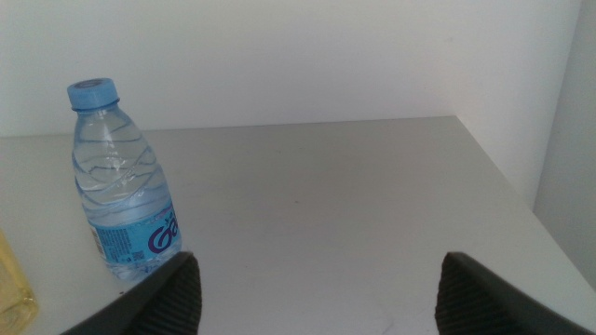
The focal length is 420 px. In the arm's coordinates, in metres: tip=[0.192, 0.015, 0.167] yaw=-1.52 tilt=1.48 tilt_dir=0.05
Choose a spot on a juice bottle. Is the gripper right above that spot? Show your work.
Juice bottle: at (11, 284)
Spot straight below the gripper: below the picture
Offset right in the picture ≈ -0.236 m
Offset up in the picture ≈ 0.162 m
Picture right, in the arm's axes = (cos(yaw), sin(yaw)) = (cos(-1.52), sin(-1.52)) = (0.051, -0.999)
Picture up, in the arm's axes = (-sin(yaw), cos(yaw)) = (0.999, 0.051)
Move = offset right · picture right + offset up · picture up = -0.236 · (0.051, -0.999) + 0.162 · (0.999, 0.051) = (0.150, 0.244) m
Goal = tip + move = (0.192, 0.015) + (0.150, 0.244) = (0.342, 0.259) m
Length of the move = √(0.150² + 0.244²) = 0.286 m
Lined up (within 0.02 m)? 0.286 ≥ 0.02, so no
